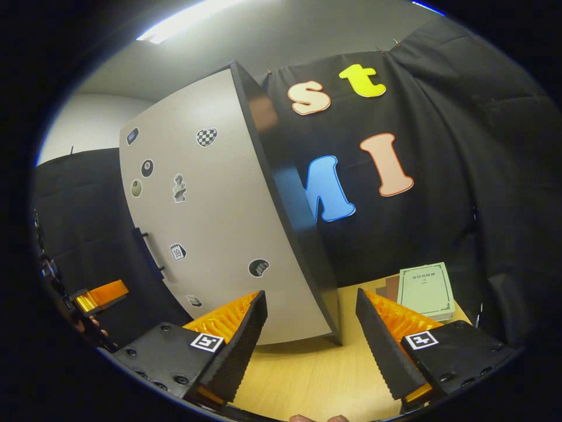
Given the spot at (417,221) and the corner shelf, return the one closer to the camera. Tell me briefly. I'd need a view that shows the corner shelf, and this one doesn't.
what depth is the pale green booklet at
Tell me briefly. Seen from the camera, the pale green booklet lies at a depth of 36.4 cm.
